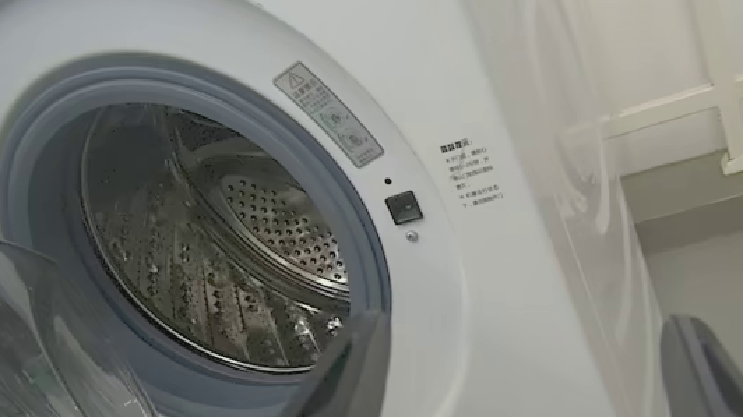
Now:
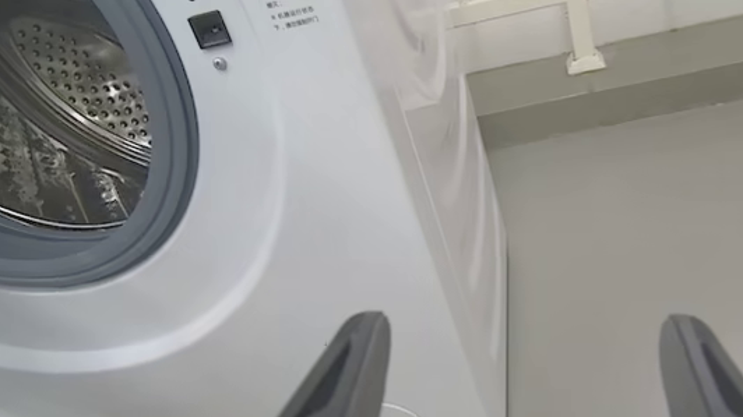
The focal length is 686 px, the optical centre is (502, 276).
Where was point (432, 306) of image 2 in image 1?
out of view
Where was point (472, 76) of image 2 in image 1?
[624, 181]
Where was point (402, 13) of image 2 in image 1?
[571, 163]
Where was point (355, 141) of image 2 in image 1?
[536, 300]
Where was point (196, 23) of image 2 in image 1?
[391, 202]
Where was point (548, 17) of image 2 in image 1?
[699, 119]
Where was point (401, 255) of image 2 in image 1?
[580, 404]
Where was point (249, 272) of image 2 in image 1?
out of view
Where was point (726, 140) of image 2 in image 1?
out of view
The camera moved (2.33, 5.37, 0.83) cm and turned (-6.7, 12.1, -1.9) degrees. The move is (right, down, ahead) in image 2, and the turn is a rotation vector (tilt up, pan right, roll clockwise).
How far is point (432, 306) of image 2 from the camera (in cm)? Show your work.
In image 1: out of view, so can't triangulate
Estimated depth ≈ 56.6 cm
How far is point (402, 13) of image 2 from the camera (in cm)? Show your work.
In image 1: (571, 163)
Lens distortion: small
Corrected for the turn = (571, 163) rotated by (6.7, -12.1, 1.9) degrees = (431, 78)
Shift in y = 78 - 13 = 65 px
Pixels from centre = 78 - 276 = -198 px
Depth = (focal length × move down - pixels from centre × move ahead) / shift = (686 × 5.37 - (-198) × 0.83) / 65 = (3683.82 - (-164.34)) / 65 = 3848.16 / 65 = 59.2 cm
